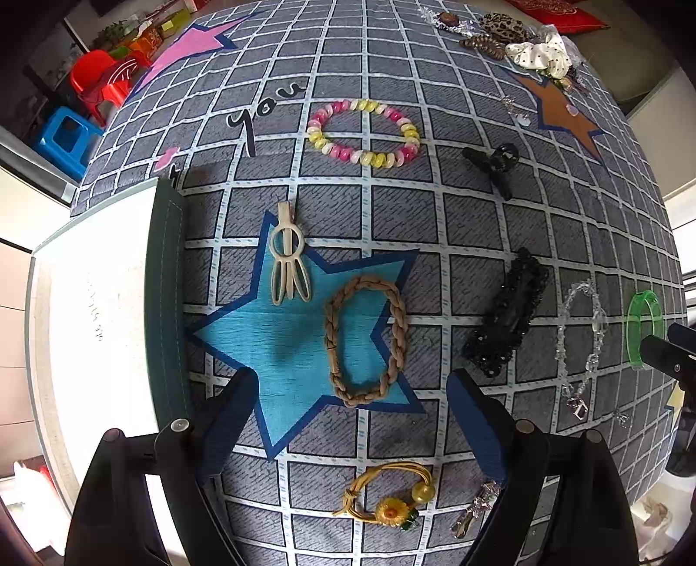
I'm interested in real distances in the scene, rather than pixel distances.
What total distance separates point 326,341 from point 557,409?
0.156m

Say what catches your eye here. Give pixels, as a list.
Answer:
- braided bracelet (366, 338)

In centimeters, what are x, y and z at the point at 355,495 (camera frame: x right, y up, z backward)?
(0.2, -9.8, -10.8)

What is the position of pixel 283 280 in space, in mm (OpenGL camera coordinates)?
(-35, 9, -136)

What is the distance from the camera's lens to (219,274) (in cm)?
13.8

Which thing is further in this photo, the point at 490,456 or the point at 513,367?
the point at 513,367

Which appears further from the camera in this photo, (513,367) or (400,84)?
(400,84)

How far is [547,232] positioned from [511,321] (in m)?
0.075

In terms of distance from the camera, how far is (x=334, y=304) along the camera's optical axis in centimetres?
13.3

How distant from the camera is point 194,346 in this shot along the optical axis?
0.132 m

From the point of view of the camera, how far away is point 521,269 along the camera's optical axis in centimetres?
13.5

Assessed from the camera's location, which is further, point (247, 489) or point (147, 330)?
point (247, 489)

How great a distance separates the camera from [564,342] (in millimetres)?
132

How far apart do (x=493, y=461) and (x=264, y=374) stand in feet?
0.368

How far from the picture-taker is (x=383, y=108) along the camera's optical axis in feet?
0.495

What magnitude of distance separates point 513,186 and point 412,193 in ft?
0.253

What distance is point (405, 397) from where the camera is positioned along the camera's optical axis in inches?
5.08

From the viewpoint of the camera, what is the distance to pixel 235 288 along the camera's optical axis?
137mm
